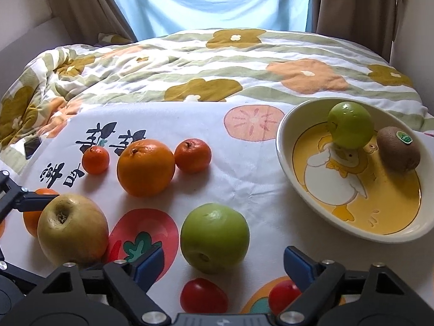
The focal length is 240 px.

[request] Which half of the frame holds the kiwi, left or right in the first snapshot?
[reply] Right
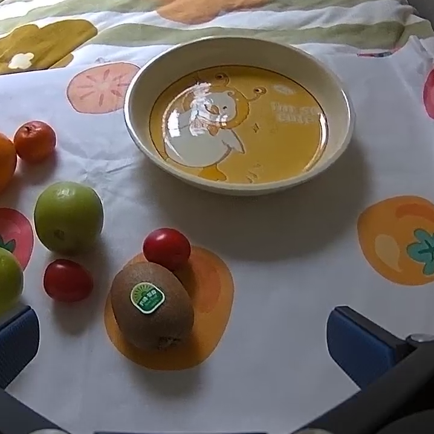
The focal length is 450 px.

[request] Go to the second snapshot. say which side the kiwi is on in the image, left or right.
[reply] Left
